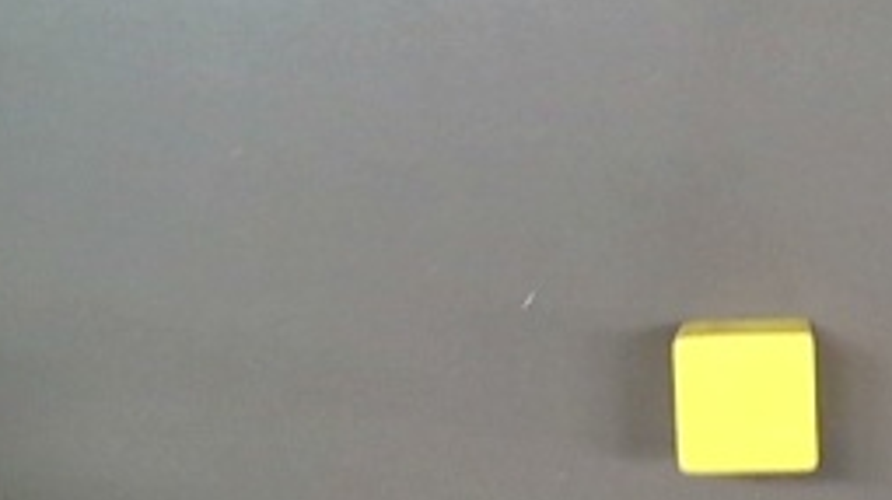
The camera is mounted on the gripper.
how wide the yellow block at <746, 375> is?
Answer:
0.049 m
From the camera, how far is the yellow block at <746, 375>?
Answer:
0.480 m
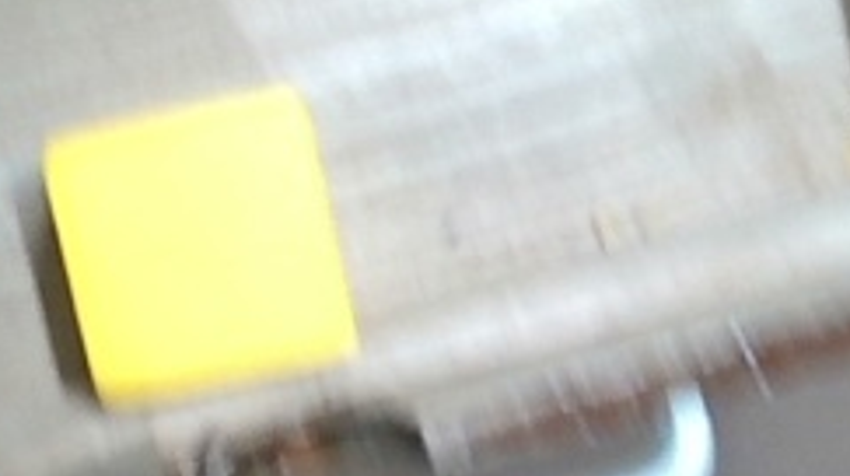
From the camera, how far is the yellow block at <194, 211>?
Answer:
0.250 m
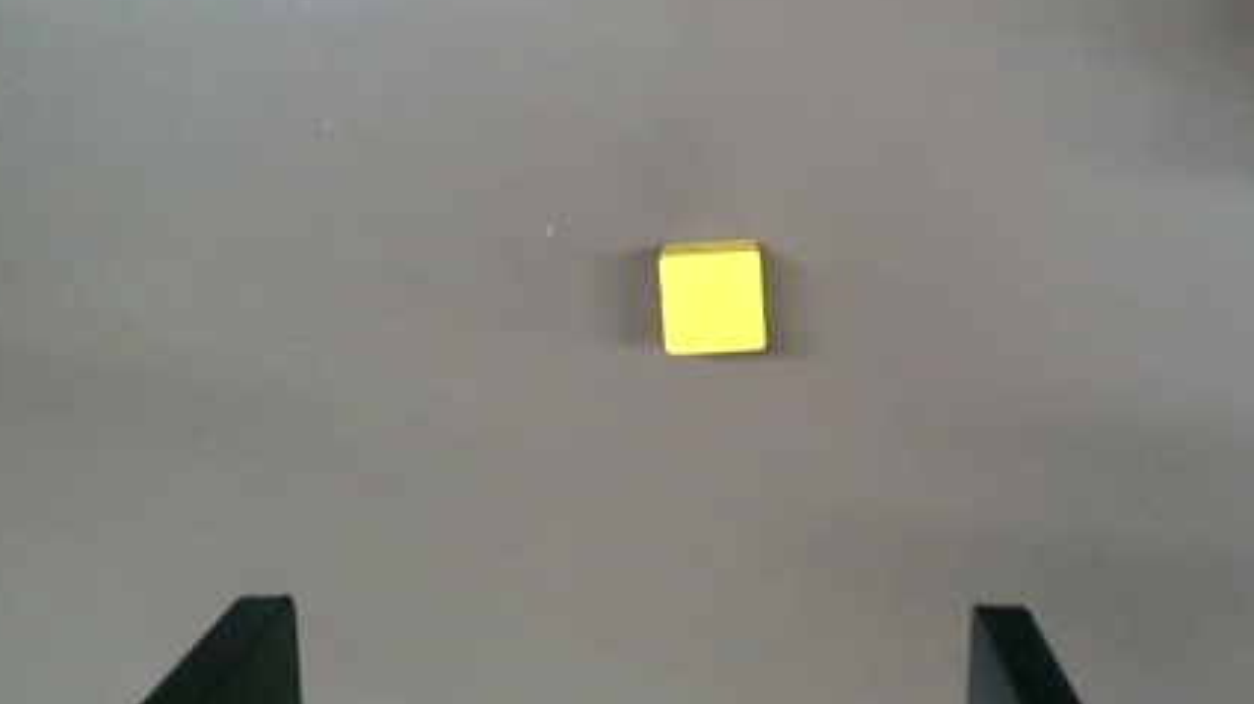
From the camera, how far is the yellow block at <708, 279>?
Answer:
0.562 m
